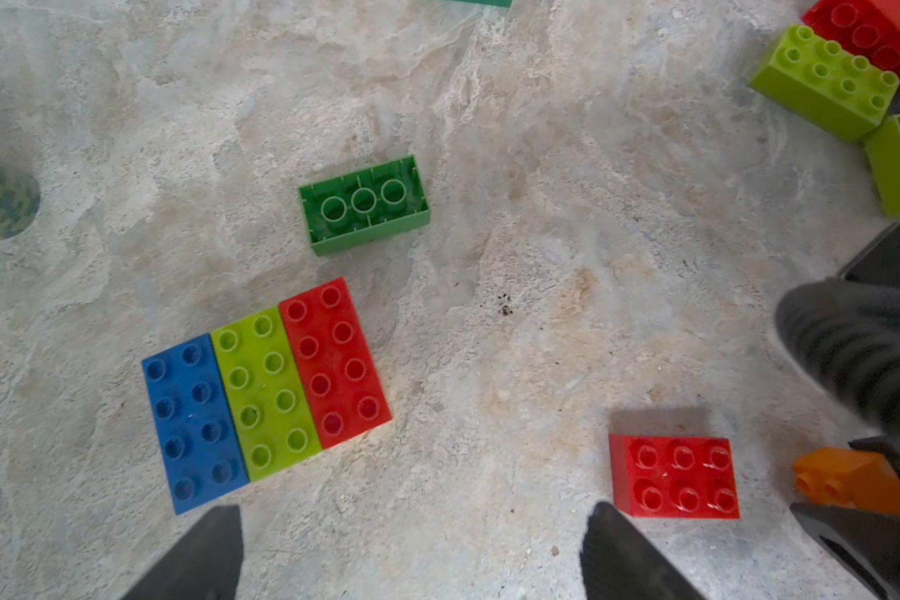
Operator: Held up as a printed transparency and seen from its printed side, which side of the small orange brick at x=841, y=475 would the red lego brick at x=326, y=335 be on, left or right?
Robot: left
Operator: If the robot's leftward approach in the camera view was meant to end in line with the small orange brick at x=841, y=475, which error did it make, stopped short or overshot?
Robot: overshot
